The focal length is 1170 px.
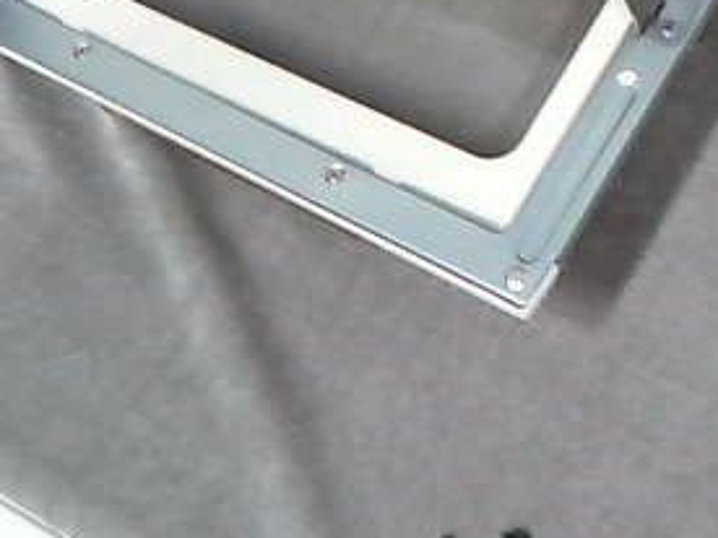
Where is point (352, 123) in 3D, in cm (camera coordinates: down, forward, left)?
(-5.3, 43.3, 0.2)

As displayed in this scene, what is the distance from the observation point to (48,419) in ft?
1.479

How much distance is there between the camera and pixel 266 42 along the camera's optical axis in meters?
0.485

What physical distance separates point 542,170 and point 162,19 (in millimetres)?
175

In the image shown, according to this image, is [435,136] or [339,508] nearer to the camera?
[339,508]

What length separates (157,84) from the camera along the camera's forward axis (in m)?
0.465

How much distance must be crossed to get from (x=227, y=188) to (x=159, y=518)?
129 mm

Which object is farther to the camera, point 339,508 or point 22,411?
point 22,411

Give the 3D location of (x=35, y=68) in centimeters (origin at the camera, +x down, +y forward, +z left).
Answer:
(-8.0, 48.8, 12.8)

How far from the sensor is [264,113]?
0.446 meters

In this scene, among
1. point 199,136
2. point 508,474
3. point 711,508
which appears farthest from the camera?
point 199,136

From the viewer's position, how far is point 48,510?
1.431ft

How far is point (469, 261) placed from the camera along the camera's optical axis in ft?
1.281

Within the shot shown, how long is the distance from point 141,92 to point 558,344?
0.191 m

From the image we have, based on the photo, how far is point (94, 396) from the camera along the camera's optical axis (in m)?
0.448

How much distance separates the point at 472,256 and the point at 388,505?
0.089m

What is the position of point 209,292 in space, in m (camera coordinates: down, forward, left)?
(0.009, 0.449, 0.056)

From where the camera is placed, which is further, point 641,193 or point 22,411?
point 22,411

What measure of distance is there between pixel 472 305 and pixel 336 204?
0.197 feet

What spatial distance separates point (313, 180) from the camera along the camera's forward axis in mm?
426

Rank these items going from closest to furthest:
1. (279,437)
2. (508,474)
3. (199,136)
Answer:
(508,474), (279,437), (199,136)

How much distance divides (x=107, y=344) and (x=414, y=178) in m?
0.135

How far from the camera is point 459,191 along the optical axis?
40.6cm
